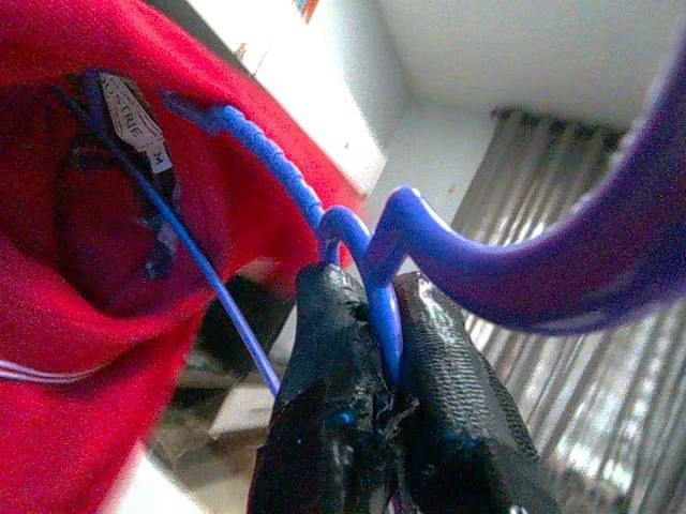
Prompt: How far apart are the spot at (x=359, y=316) and the spot at (x=676, y=121) in real space, point to point, in cm? Roughly is fine. Reply in plain English.
Response: Straight line: 5 centimeters.

Prompt: How far apart are the spot at (x=332, y=291) and the spot at (x=371, y=384) in real space, point to point, in cm? Roughly is fine. Reply in plain English.
Response: Straight line: 2 centimeters.

Prompt: How far apart are the spot at (x=420, y=383) and the spot at (x=356, y=245) in real space, point to point, in cm? Roughly is fine. Reply in plain English.
Response: Straight line: 3 centimeters.

Prompt: distance camera the spot at (x=356, y=245)
Answer in cm. Roughly is fine. Reply in plain English.
Response: The spot at (x=356, y=245) sits about 8 centimeters away.

Prompt: How much distance separates the camera from the spot at (x=420, y=383), in cm? Roughly is fine. Reply in plain English.
Response: About 6 centimeters from the camera.

Prompt: How far is the spot at (x=332, y=291) from me, looking through this camera, in cm? Roughly is fine. Reply in plain English.
Response: Maybe 8 centimeters.

Prompt: What's the depth to the spot at (x=396, y=214), in cm? Roughly is fine. Reply in plain English.
Response: Roughly 6 centimeters.

Prompt: How far into the scene is the spot at (x=371, y=384), counting from the camera, in cm? Roughly is fine. Reply in plain English.
Response: Approximately 6 centimeters.

